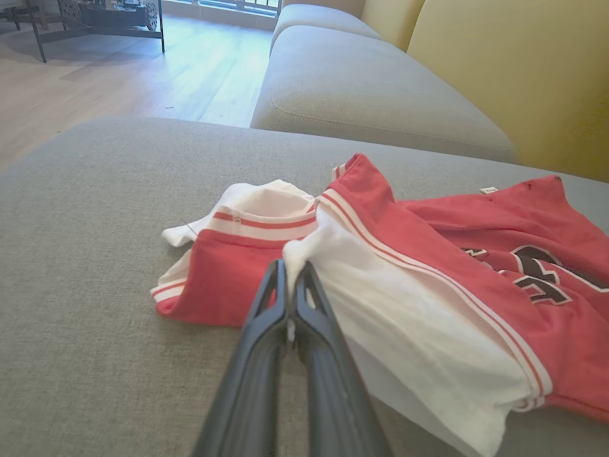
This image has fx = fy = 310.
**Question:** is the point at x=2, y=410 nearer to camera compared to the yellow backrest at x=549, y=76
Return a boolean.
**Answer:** true

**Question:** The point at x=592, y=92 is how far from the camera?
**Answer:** 55.1 centimetres

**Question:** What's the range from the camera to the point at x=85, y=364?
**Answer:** 15.8 centimetres

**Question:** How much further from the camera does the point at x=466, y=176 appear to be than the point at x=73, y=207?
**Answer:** 14.4 centimetres

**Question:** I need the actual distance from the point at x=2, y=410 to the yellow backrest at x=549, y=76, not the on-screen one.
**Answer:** 90.7 centimetres

